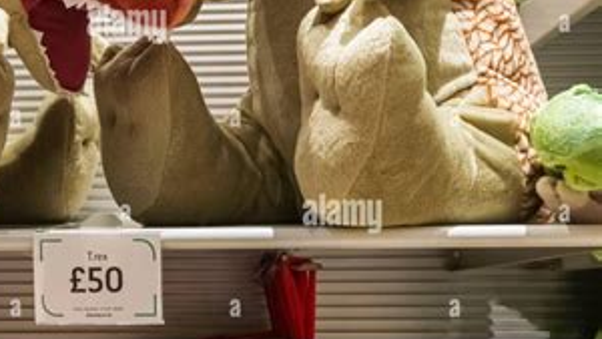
Judging by the image, how wide do you think the white price tag located at (x=97, y=277) is? Use meters. Tell me briefly. Answer: The real-world width of the white price tag located at (x=97, y=277) is close to 0.13 meters.
